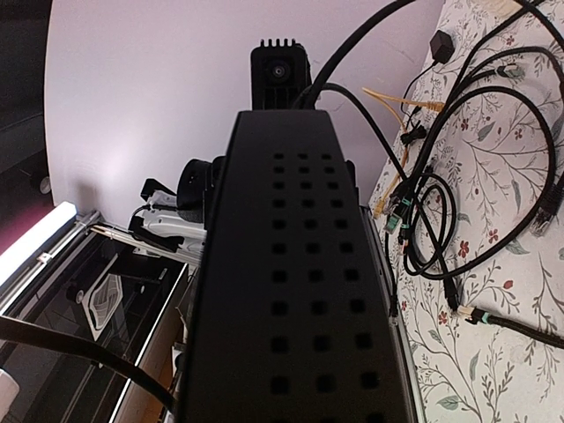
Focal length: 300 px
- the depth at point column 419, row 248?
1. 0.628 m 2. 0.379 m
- 2. 0.379 m
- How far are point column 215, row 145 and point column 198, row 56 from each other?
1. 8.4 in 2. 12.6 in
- 1. 8.4 in
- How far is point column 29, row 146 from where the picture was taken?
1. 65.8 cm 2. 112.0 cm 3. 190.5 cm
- 3. 190.5 cm
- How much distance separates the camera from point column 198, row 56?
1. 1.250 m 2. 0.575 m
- 2. 0.575 m
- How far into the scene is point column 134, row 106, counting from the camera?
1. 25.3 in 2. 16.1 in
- 1. 25.3 in
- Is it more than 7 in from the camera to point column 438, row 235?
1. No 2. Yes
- 2. Yes
